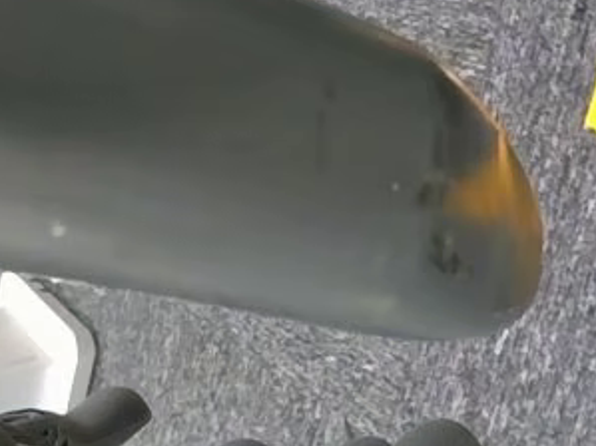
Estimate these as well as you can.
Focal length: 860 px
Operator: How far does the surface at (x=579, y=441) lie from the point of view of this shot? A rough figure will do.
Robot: 64 centimetres
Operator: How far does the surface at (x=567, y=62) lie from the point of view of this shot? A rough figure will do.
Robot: 65 centimetres
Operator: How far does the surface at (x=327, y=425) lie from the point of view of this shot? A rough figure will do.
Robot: 83 centimetres
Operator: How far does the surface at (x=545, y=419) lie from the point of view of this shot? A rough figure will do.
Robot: 66 centimetres
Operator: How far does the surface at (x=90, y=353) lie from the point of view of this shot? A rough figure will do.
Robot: 116 centimetres
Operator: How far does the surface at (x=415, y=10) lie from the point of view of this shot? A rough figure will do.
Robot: 77 centimetres
